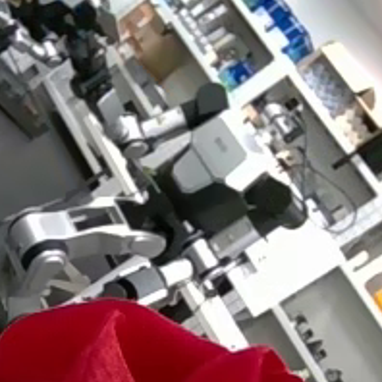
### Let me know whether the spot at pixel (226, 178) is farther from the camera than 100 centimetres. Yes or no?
yes

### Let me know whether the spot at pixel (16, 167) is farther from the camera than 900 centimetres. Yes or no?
no

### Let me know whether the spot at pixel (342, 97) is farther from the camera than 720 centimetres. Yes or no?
no

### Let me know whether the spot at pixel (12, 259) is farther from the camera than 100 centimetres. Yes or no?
yes

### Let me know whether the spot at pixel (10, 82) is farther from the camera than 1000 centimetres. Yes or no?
no

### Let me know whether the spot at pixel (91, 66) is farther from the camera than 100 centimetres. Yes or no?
yes

